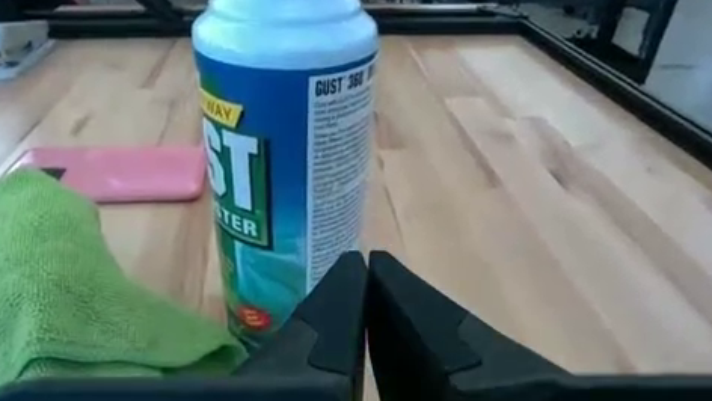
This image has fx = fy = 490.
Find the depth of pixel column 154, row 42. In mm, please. Approx. 631mm
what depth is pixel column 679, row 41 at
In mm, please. Approx. 3515mm
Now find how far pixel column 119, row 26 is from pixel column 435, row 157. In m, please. Approx. 0.493m
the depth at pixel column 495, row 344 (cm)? Approx. 6.7cm
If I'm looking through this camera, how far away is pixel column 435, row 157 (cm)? Approx. 41.5cm
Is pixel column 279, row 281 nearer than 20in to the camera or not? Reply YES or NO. YES
